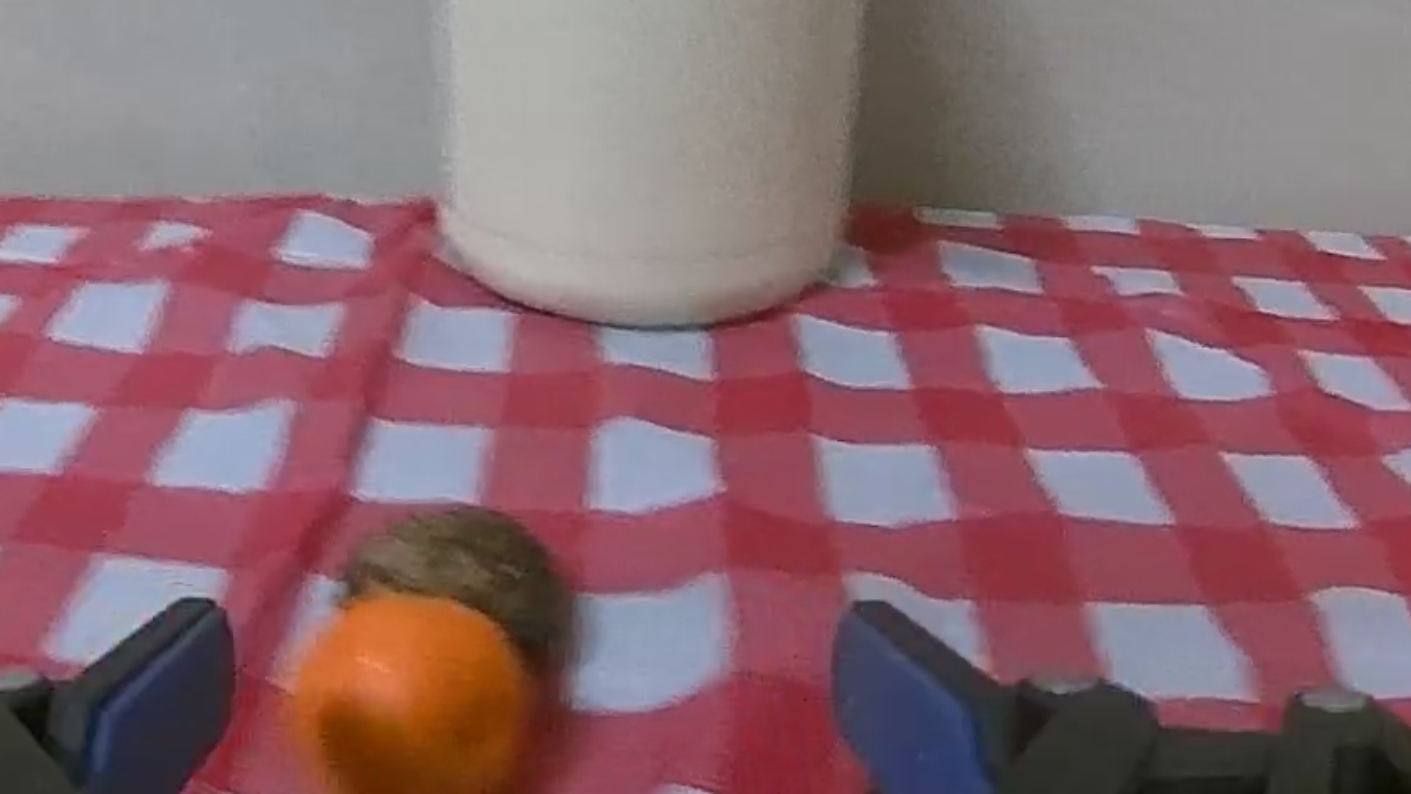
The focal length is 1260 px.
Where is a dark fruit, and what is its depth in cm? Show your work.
Location: (470, 558)
Opposite edges: (367, 532), (575, 619)
Apparent span = √((575 − 367)² + (619 − 532)²) = 225 px
Physical span ≈ 4.2 cm
Distance from the camera = focal length × physical span ÷ apparent span = 1260 × 4.2 ÷ 225 = 23.5 cm
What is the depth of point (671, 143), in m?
0.33
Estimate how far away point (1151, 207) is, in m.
0.46
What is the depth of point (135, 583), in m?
0.25
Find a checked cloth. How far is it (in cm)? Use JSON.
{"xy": [1158, 465], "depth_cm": 28.9}
